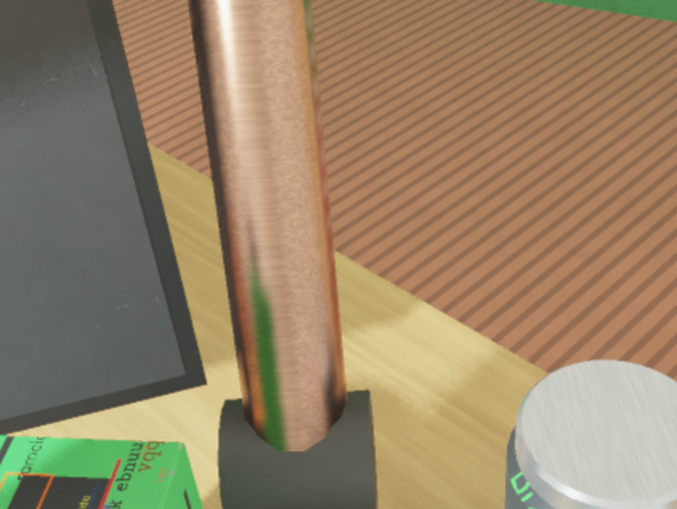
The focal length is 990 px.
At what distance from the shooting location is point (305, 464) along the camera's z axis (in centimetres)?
38.2

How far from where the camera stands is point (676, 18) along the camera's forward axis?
2556 millimetres

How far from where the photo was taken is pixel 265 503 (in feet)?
1.262

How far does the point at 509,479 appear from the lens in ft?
1.259

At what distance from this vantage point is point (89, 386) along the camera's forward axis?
18.94 inches
